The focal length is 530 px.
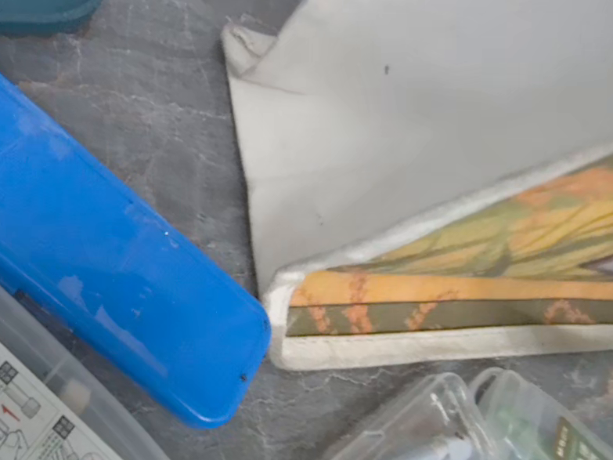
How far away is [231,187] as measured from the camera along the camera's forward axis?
0.749 ft

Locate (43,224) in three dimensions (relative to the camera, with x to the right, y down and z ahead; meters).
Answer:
(-0.083, -0.003, 0.155)

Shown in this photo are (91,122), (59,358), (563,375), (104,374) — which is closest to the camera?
(59,358)

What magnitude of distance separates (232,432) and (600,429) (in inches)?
8.73

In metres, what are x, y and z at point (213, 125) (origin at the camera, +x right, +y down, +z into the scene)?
(-0.042, -0.042, 0.234)

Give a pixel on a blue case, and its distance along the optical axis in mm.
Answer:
(48, 219), 156 mm

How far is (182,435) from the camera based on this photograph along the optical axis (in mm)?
177

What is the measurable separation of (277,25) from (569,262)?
162 mm

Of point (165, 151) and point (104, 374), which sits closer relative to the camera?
point (104, 374)

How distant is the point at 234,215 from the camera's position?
0.224m

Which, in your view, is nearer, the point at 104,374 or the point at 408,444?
the point at 104,374

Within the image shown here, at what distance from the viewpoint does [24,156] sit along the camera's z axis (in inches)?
6.23

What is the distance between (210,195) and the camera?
22.0 cm

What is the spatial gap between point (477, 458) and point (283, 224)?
126mm

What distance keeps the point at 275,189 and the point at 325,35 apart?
57 mm

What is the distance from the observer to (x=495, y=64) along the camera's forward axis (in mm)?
202

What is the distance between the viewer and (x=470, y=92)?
0.207 meters

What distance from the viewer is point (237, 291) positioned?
0.628ft
